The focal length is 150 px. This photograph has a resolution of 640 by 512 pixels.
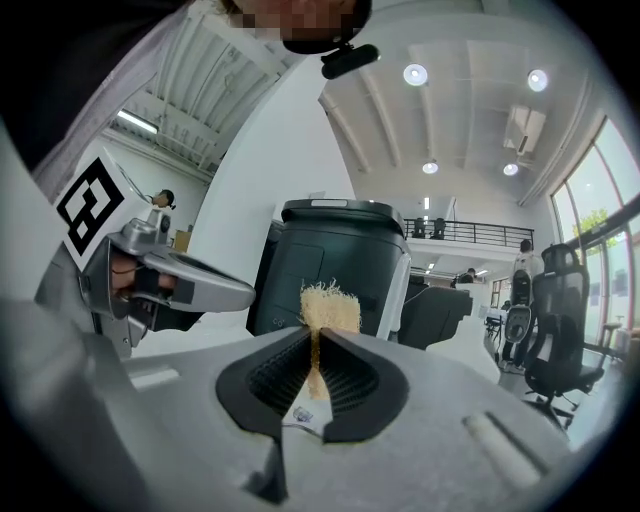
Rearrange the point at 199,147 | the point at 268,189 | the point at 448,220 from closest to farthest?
the point at 268,189 < the point at 199,147 < the point at 448,220

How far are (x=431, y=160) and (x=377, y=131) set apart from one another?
6.596 ft

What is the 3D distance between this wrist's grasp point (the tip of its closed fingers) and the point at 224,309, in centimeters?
7.2

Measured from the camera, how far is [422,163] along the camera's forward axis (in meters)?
4.101

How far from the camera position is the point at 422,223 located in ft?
15.346

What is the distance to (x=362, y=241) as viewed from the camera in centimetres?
49.1

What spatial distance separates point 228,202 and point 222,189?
0.048 m

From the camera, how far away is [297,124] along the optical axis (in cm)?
63.0

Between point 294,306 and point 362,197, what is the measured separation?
5.805 meters

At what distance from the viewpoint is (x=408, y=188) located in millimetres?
4593

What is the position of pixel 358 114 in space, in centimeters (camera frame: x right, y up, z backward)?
(122.1, 407.7, -342.7)

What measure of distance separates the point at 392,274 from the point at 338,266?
181 millimetres

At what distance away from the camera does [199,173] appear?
97.04 inches

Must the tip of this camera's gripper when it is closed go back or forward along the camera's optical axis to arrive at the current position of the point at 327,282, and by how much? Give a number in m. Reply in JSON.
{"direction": "forward", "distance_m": 0.393}

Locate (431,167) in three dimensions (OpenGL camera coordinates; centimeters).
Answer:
(364.4, 272.4, -374.1)

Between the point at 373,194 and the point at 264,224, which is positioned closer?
the point at 264,224

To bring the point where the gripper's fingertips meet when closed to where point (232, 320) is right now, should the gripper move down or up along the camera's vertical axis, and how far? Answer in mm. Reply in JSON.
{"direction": "down", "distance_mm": 198}

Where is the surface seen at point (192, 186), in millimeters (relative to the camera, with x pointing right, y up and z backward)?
(-2669, 1428, -2538)

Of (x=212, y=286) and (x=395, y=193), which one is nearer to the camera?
(x=212, y=286)

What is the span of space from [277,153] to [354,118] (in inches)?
192.27

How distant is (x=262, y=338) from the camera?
0.082 metres

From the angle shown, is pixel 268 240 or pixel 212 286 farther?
pixel 268 240

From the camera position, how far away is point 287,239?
61.2cm

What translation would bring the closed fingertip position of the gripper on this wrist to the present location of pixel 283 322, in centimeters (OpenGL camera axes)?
(-11.9, -20.9, -42.5)

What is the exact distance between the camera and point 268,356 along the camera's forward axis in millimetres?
62

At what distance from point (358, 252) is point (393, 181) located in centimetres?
574.3

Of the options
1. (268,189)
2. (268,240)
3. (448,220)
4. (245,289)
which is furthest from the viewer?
(448,220)
